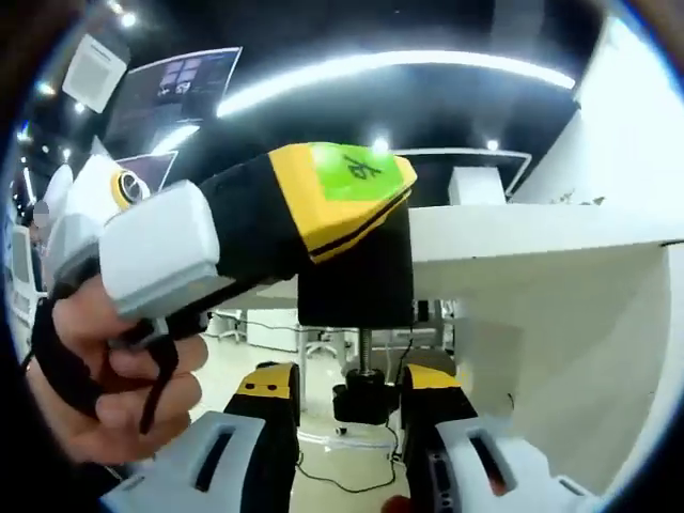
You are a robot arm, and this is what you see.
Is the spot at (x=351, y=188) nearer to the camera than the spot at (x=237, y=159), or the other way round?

The spot at (x=351, y=188)

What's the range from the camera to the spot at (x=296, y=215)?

~0.052 metres

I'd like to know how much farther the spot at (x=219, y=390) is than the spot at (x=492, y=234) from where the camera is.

~1.277 metres

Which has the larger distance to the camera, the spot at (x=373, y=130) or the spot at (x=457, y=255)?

The spot at (x=373, y=130)

